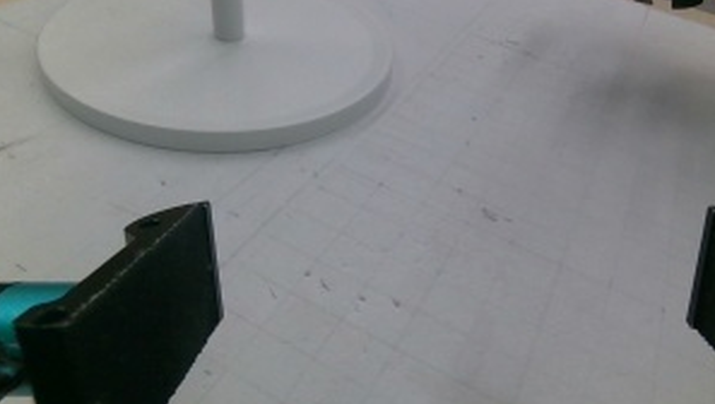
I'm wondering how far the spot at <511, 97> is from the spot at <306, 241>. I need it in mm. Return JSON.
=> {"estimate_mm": 188}
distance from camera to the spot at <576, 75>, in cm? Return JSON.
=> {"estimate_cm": 37.4}
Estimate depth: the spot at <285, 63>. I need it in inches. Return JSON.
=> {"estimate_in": 12.6}
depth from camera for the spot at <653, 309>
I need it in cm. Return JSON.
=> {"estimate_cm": 22.2}
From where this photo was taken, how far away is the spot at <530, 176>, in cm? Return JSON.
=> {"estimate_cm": 28.2}
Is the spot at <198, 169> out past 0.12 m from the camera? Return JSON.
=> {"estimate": true}
